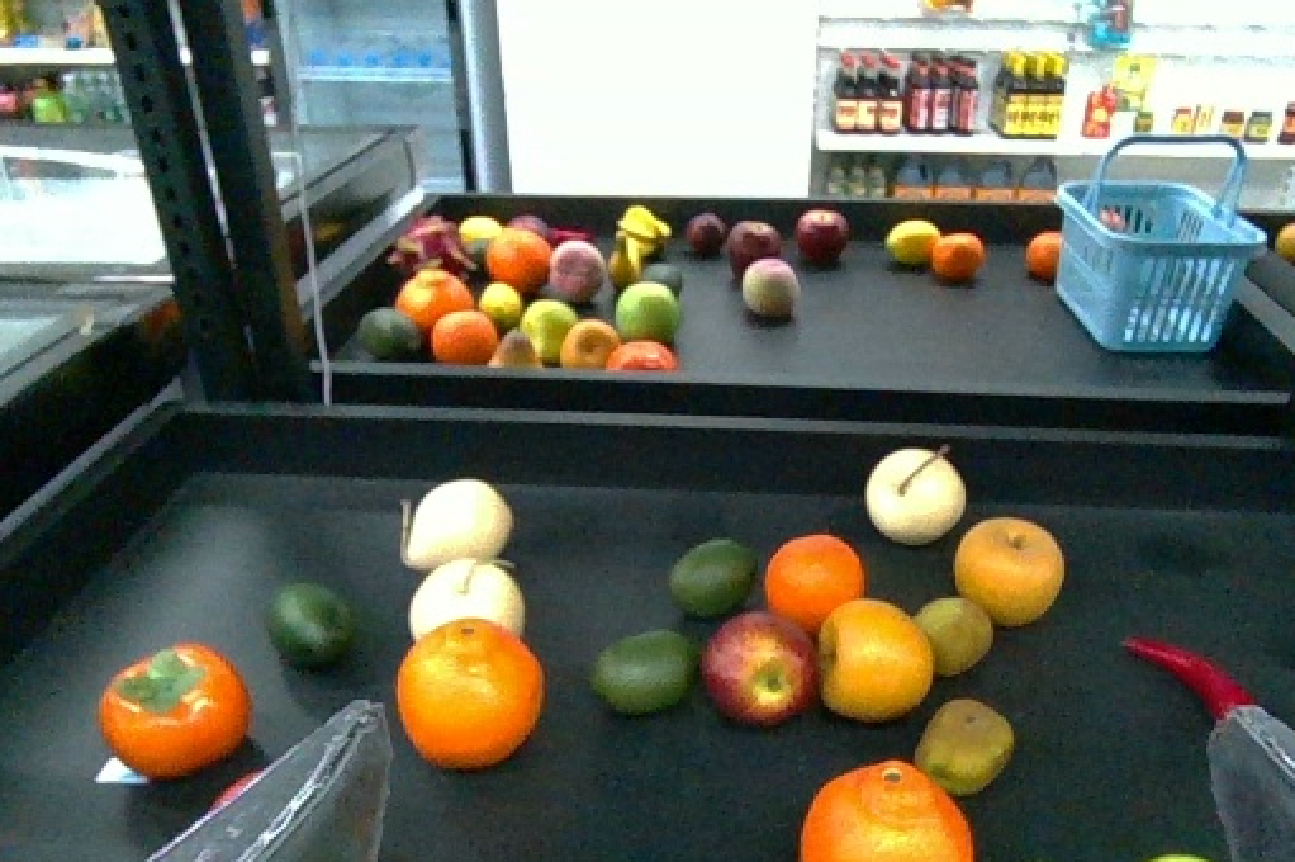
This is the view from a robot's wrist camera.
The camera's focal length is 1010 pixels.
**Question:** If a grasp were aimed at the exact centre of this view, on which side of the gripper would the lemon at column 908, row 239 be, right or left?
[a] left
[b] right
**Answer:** [b]

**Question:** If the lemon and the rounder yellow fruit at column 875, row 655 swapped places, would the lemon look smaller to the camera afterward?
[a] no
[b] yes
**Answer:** [a]

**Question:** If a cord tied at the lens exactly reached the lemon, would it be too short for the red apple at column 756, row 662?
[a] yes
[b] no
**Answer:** [b]

